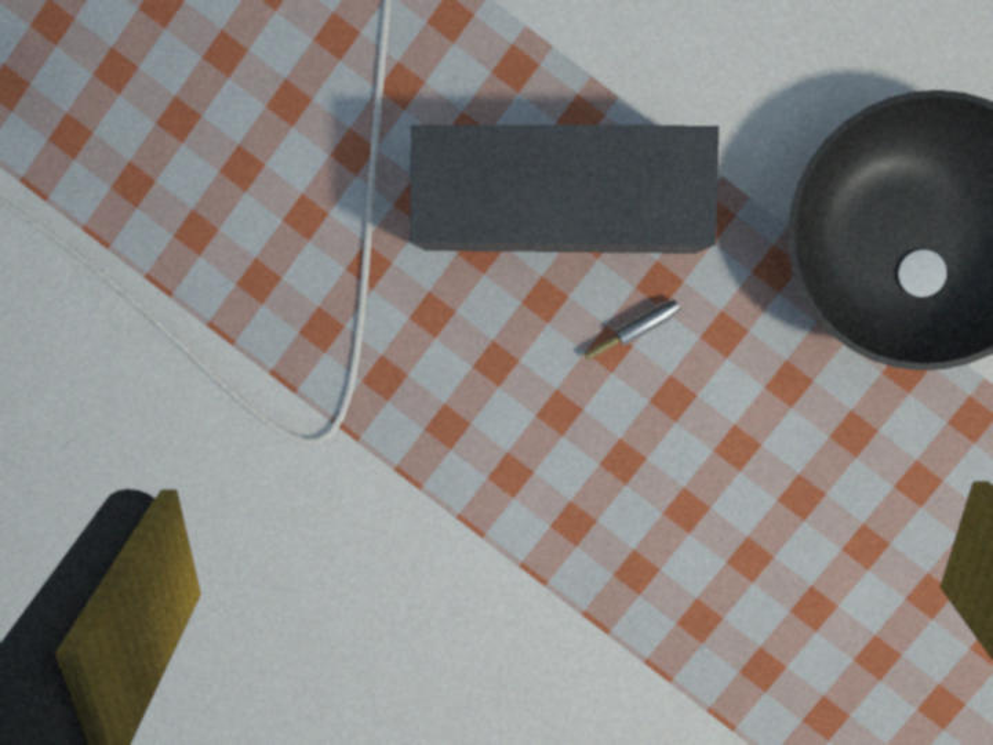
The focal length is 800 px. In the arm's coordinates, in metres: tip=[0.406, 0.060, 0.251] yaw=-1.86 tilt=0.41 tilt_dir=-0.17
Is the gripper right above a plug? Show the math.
Plug: at (637, 327)
Going straight down, the gripper lands at: (548, 385)
Offset right in the picture ≈ 0.041 m
Offset up in the picture ≈ 0.027 m
Picture right, in the arm's axes = (cos(yaw), sin(yaw)) = (cos(-1.86), sin(-1.86)) = (-0.285, -0.958)
Picture up, in the arm's axes = (-sin(yaw), cos(yaw)) = (0.958, -0.285)
Move = offset right · picture right + offset up · picture up = 0.041 · (-0.285, -0.958) + 0.027 · (0.958, -0.285) = (0.014, -0.047) m
New position = tip + move = (0.406, 0.060) + (0.014, -0.047) = (0.420, 0.013) m
Distance to move = √(0.014² + (-0.047)²) = 0.049 m
Lined up (within 0.02 m)? 0.049 ≥ 0.02, so no
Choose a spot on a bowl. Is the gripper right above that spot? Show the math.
Bowl: at (891, 213)
Going straight down, the gripper lands at: (548, 385)
Offset right in the picture ≈ 0.154 m
Offset up in the picture ≈ 0.078 m
Picture right, in the arm's axes = (cos(yaw), sin(yaw)) = (cos(-1.86), sin(-1.86)) = (-0.285, -0.958)
Picture up, in the arm's axes = (-sin(yaw), cos(yaw)) = (0.958, -0.285)
Move = offset right · picture right + offset up · picture up = 0.154 · (-0.285, -0.958) + 0.078 · (0.958, -0.285) = (0.031, -0.170) m
New position = tip + move = (0.406, 0.060) + (0.031, -0.170) = (0.437, -0.110) m
Distance to move = √(0.031² + (-0.170)²) = 0.173 m
Lined up (within 0.02 m)? 0.173 ≥ 0.02, so no
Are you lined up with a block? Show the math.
Block: at (564, 188)
Going straight down, the gripper lands at: (548, 385)
Offset right in the picture ≈ 0.006 m
Offset up in the picture ≈ 0.084 m
Picture right, in the arm's axes = (cos(yaw), sin(yaw)) = (cos(-1.86), sin(-1.86)) = (-0.285, -0.958)
Picture up, in the arm's axes = (-sin(yaw), cos(yaw)) = (0.958, -0.285)
Move = offset right · picture right + offset up · picture up = 0.006 · (-0.285, -0.958) + 0.084 · (0.958, -0.285) = (0.079, -0.030) m
New position = tip + move = (0.406, 0.060) + (0.079, -0.030) = (0.485, 0.030) m
Distance to move = √(0.079² + (-0.030)²) = 0.085 m
Lined up (within 0.02 m)? 0.085 ≥ 0.02, so no
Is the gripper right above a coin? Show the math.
Coin: at (921, 273)
Going straight down, the gripper lands at: (548, 385)
Offset right in the picture ≈ 0.167 m
Offset up in the picture ≈ 0.051 m
Picture right, in the arm's axes = (cos(yaw), sin(yaw)) = (cos(-1.86), sin(-1.86)) = (-0.285, -0.958)
Picture up, in the arm's axes = (-sin(yaw), cos(yaw)) = (0.958, -0.285)
Move = offset right · picture right + offset up · picture up = 0.167 · (-0.285, -0.958) + 0.051 · (0.958, -0.285) = (0.001, -0.175) m
New position = tip + move = (0.406, 0.060) + (0.001, -0.175) = (0.407, -0.115) m
Distance to move = √(0.001² + (-0.175)²) = 0.175 m
Lined up (within 0.02 m)? 0.175 ≥ 0.02, so no
